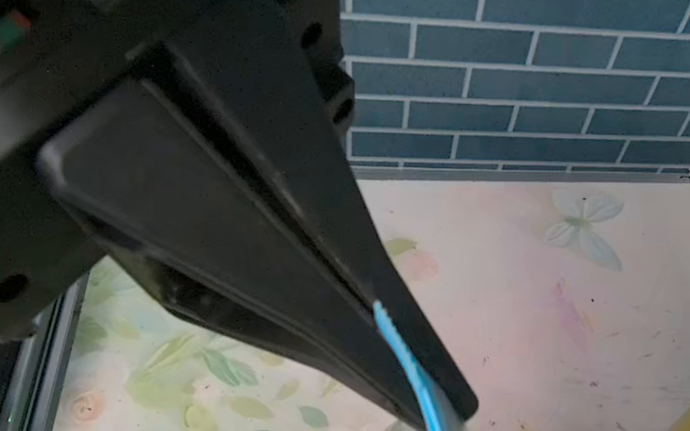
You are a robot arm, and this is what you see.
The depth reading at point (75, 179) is 0.088m.
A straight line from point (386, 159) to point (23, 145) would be 0.628m long.
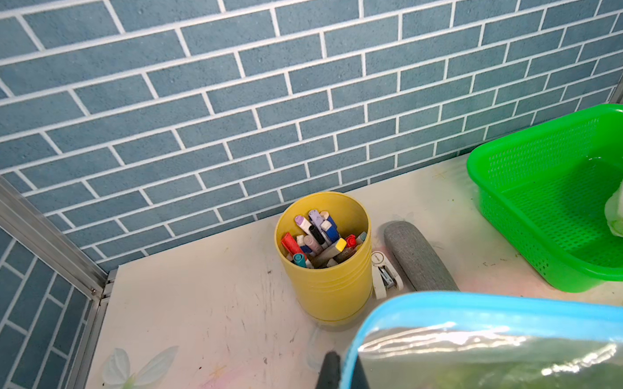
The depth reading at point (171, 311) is 0.512m.
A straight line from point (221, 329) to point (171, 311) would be 0.103m long.
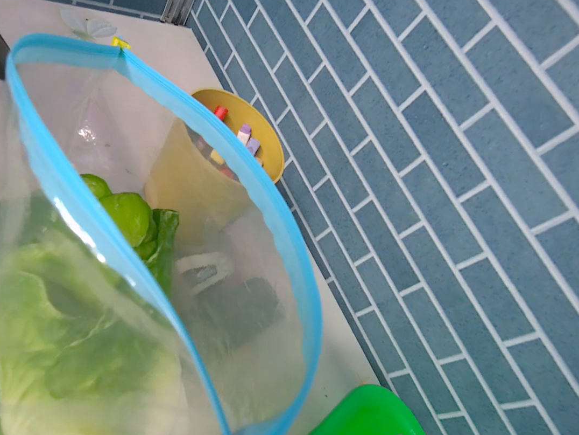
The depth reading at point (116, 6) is 0.637m.
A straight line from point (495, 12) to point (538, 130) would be 0.122m long.
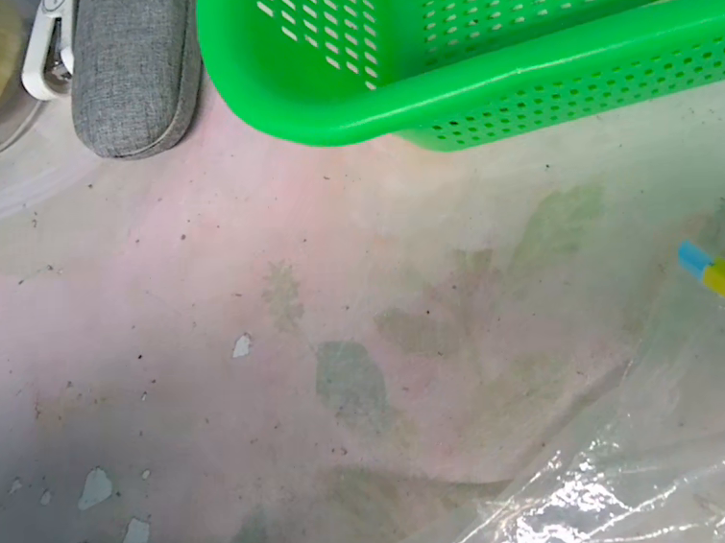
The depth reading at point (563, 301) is 0.266m.
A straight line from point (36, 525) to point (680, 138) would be 0.366m long.
